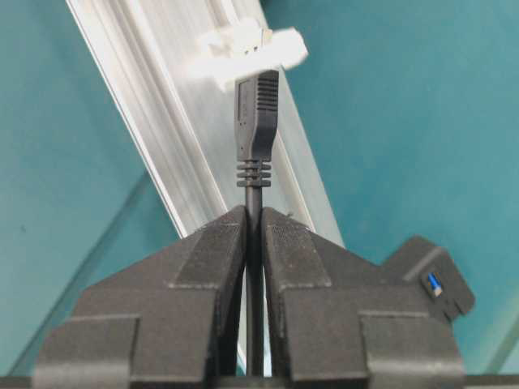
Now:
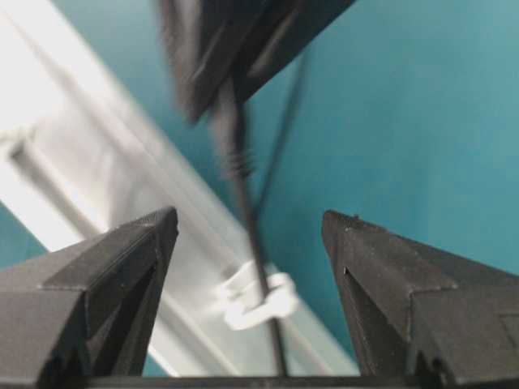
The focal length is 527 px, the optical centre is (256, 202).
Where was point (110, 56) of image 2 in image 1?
out of view
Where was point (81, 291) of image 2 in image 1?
on the gripper
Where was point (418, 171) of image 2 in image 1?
[449, 23]
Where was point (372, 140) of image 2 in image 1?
out of view
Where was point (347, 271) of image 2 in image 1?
on the gripper
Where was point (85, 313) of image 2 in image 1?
on the gripper
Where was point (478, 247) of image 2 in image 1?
[480, 129]
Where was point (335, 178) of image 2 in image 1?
out of view
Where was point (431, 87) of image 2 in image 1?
out of view
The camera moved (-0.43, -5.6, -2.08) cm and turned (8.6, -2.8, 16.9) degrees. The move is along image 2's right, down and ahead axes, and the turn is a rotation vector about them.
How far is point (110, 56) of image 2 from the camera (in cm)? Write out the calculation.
Match in image 1: out of view, so can't triangulate
Estimated depth ≈ 22.7 cm
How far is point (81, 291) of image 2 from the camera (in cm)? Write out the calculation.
Match in image 1: it moves with the camera, so can't triangulate
Estimated depth ≈ 9.2 cm
